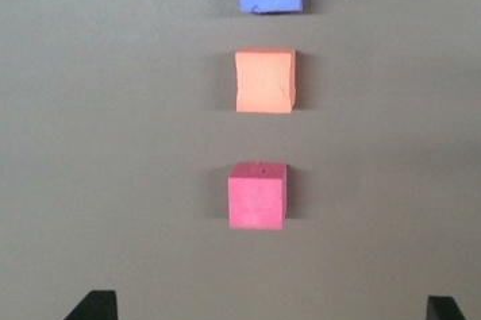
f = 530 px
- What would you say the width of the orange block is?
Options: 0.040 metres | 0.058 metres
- 0.058 metres
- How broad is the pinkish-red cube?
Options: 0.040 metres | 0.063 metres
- 0.063 metres
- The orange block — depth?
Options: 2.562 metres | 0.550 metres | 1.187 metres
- 0.550 metres
